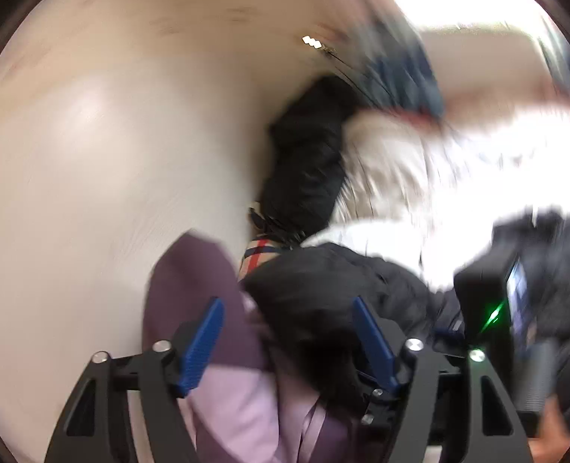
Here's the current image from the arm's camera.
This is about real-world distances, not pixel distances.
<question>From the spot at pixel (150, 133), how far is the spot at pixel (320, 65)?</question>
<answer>Roughly 33.0 inches.</answer>
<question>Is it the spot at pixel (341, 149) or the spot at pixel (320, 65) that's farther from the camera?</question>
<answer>The spot at pixel (320, 65).</answer>
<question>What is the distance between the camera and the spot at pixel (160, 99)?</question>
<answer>Roughly 16.9 inches.</answer>
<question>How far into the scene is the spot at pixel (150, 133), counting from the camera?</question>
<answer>Roughly 15.7 inches.</answer>
